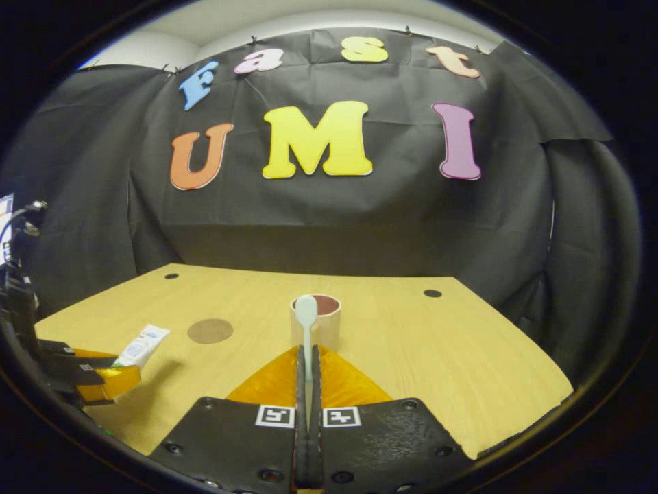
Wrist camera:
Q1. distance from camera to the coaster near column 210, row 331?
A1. about 350 mm

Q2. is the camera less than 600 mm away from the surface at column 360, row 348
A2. yes

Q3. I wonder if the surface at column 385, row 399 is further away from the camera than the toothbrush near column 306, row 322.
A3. no

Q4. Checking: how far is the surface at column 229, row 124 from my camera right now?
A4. about 649 mm

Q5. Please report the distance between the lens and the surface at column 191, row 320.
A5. about 375 mm

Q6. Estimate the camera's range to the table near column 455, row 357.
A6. about 287 mm

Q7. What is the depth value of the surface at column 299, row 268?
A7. about 724 mm

